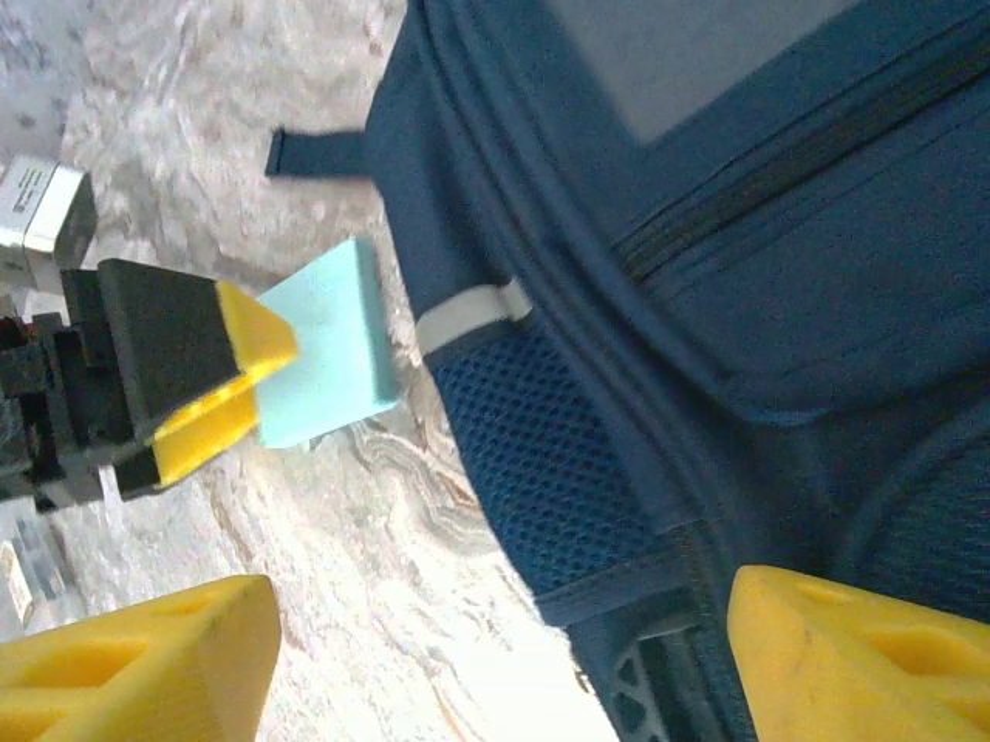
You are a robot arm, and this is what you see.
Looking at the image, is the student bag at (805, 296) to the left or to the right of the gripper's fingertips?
Right.
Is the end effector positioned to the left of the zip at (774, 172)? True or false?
True.
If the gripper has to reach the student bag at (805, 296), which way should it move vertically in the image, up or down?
Up.
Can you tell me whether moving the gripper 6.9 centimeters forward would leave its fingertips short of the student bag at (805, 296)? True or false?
False.
